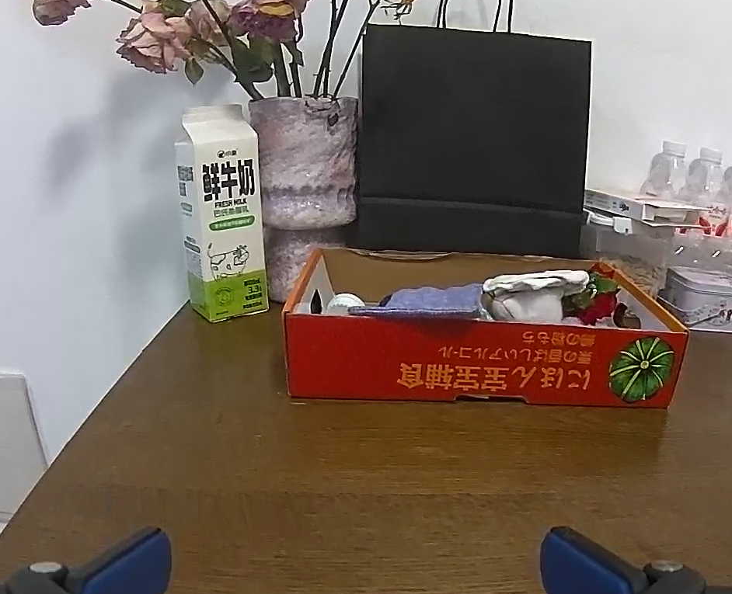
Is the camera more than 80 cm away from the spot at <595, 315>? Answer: no
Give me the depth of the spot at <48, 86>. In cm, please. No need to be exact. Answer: Depth: 69 cm.
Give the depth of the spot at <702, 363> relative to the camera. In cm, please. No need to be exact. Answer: Somewhere near 53 cm.
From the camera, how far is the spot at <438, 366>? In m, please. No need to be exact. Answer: The depth is 0.43 m.
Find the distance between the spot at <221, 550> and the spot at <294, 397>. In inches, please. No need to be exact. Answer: They're about 7 in apart.
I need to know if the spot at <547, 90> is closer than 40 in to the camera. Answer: yes
